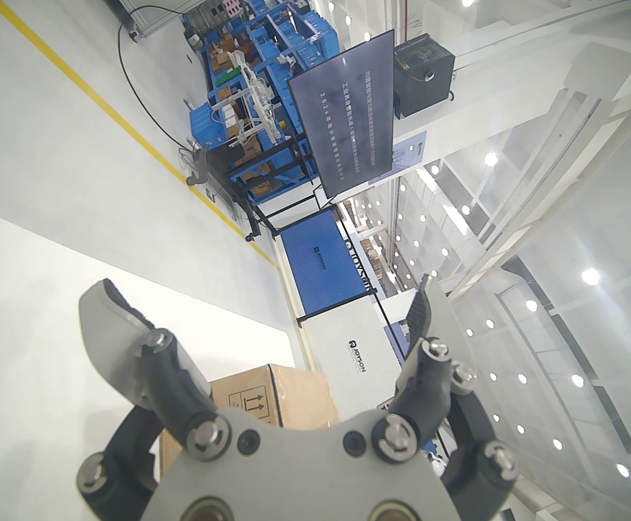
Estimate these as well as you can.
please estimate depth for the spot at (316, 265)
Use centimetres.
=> 365.4 cm.
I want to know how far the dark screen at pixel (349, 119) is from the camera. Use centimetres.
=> 213.2 cm.
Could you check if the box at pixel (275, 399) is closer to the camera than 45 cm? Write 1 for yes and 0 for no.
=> 1
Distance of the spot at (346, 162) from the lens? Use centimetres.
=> 251.8 cm.
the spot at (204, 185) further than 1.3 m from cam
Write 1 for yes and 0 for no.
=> 1
